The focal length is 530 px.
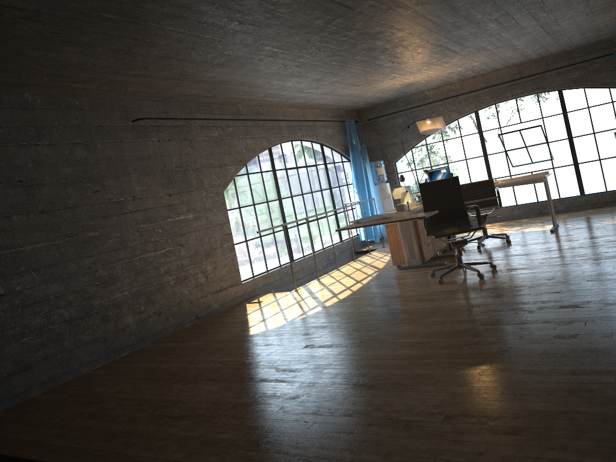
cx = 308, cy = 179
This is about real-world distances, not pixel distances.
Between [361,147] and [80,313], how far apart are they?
623cm

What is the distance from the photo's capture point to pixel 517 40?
6.76 meters

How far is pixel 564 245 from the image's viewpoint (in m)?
5.97

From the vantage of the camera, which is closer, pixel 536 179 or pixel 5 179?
pixel 5 179

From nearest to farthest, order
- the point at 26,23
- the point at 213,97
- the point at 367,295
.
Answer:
the point at 26,23 → the point at 367,295 → the point at 213,97

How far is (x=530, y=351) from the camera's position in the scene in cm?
310

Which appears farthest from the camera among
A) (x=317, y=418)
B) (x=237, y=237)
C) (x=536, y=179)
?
(x=237, y=237)

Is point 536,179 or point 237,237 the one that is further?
point 237,237

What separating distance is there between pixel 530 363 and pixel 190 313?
3.88 meters

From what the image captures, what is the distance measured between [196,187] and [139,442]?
3614mm

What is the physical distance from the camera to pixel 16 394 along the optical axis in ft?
13.7

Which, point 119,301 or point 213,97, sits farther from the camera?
point 213,97

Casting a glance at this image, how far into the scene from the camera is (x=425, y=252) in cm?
647

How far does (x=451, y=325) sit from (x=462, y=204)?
2097 millimetres

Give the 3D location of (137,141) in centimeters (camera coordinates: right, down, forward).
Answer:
(-181, -41, 565)

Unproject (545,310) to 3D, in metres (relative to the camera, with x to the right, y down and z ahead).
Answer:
(1.69, 0.93, 3.78)

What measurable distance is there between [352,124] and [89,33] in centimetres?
656

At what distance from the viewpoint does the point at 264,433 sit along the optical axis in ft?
8.95

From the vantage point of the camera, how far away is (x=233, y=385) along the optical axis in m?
3.55

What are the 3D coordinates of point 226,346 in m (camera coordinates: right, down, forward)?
(-0.70, 1.45, 4.59)

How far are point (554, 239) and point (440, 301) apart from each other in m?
2.61

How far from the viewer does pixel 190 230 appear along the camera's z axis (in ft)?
19.9

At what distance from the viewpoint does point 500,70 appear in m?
8.95
